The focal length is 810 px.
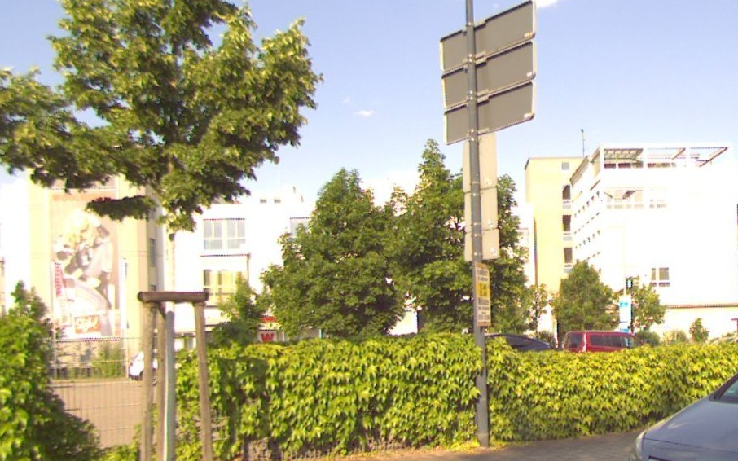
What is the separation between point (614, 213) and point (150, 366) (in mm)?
69295

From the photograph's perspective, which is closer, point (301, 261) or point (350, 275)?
point (350, 275)

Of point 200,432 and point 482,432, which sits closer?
point 200,432

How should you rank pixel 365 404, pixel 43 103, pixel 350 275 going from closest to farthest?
pixel 43 103 → pixel 365 404 → pixel 350 275

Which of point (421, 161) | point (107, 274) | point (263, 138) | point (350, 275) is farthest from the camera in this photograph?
point (107, 274)

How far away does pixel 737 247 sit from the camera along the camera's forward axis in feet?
230

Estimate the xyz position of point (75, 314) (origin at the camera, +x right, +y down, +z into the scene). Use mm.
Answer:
(-21190, 6146, 63705)

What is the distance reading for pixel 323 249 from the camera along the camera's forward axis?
26.1 m

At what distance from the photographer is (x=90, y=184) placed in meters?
7.00

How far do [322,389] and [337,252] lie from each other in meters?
19.6

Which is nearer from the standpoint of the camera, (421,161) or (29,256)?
(421,161)

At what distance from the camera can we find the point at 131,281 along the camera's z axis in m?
63.7

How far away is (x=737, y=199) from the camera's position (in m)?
70.5

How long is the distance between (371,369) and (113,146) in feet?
10.2

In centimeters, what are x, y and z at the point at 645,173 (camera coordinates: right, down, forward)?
(2520, -522, 7185)

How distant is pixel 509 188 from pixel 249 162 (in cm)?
1258

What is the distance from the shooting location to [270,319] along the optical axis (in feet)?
130

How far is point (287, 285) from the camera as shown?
26.2 metres

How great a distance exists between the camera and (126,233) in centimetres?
6401

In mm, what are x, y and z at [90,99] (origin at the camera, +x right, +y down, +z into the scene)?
(-2292, -1025, 7466)

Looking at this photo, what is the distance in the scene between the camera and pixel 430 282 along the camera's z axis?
1849 centimetres

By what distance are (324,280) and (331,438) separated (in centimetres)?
1692

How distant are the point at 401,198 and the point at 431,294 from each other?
2.37 m
